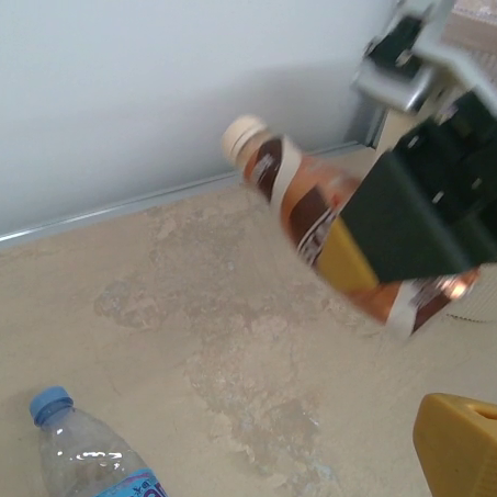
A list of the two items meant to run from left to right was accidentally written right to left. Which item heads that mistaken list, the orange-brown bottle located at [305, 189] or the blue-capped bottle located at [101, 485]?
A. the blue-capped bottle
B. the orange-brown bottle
B.
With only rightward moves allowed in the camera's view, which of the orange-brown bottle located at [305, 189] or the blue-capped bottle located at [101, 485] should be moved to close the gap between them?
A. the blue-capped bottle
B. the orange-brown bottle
A.
